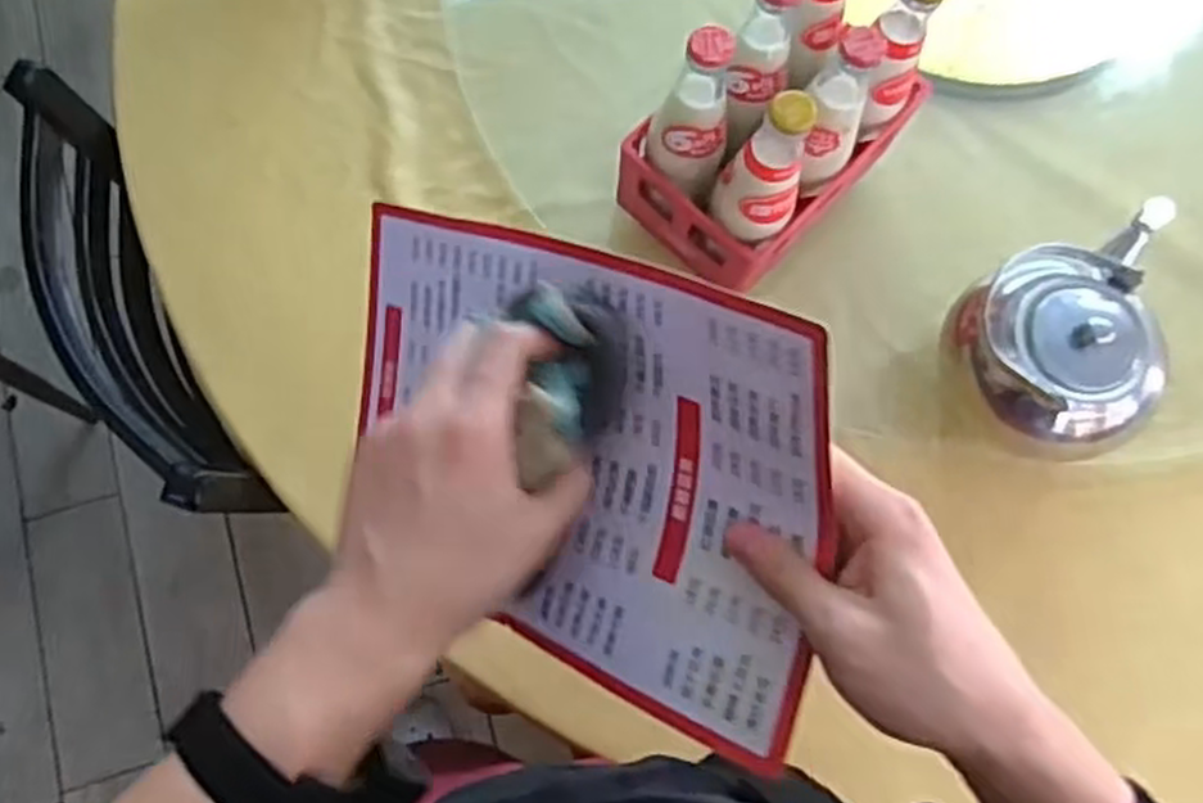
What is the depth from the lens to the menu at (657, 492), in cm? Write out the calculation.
Opposite edges: (375, 204), (775, 767)
True size parallel to the image plane ≈ 33.1 cm
Apparent size = √((775 − 375)² + (767 − 204)²) = 691 px
Focal length ≈ 990 px
Depth = focal length × true size / apparent size = 990 × 33.1 / 691 = 47.4 cm
